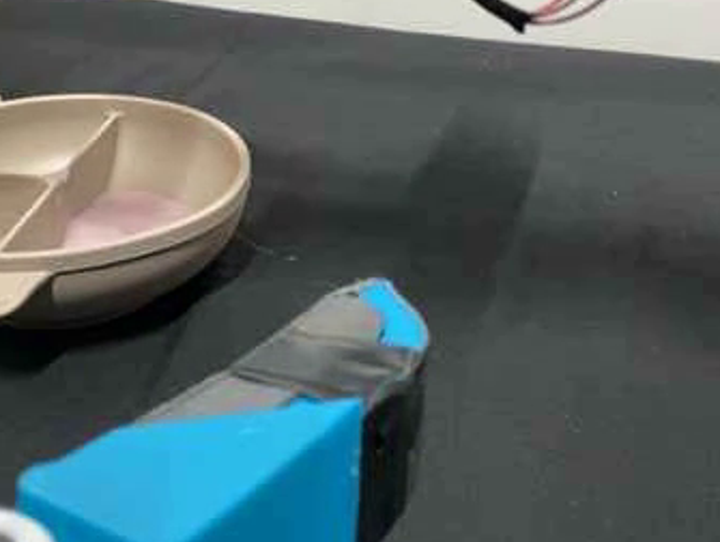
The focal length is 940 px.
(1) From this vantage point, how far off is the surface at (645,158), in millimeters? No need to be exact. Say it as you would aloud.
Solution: Five hundred nine millimetres.
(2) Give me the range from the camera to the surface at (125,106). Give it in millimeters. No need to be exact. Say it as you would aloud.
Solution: Four hundred twenty-six millimetres.
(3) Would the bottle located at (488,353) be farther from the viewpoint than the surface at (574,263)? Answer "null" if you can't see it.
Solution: null
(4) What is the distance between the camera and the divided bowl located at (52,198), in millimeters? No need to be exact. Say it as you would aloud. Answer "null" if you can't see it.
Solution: Three hundred sixty-one millimetres.
